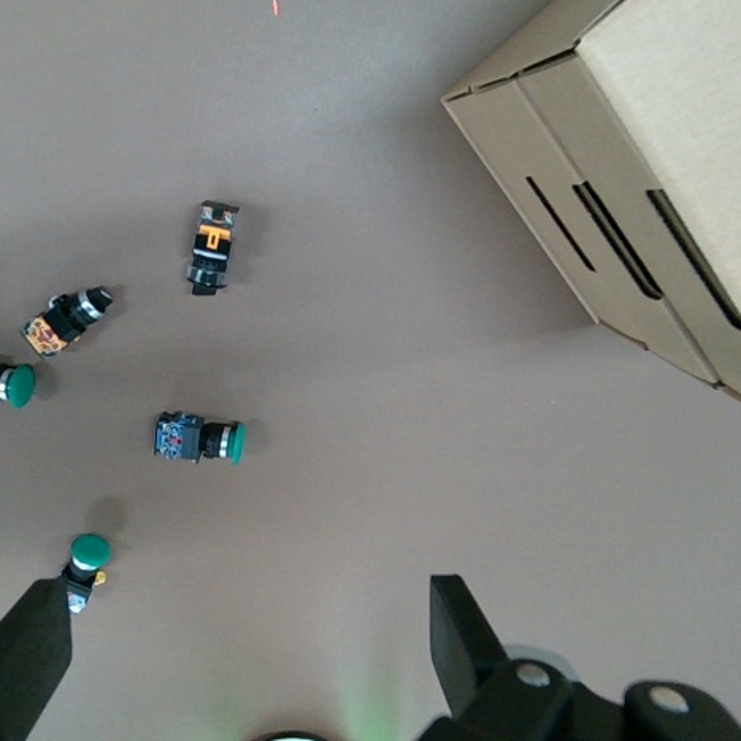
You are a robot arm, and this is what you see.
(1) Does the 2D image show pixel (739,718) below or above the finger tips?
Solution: below
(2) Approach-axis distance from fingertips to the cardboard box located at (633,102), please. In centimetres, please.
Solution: 11
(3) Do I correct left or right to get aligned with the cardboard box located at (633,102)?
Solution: right
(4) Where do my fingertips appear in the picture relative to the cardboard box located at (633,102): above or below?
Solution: below
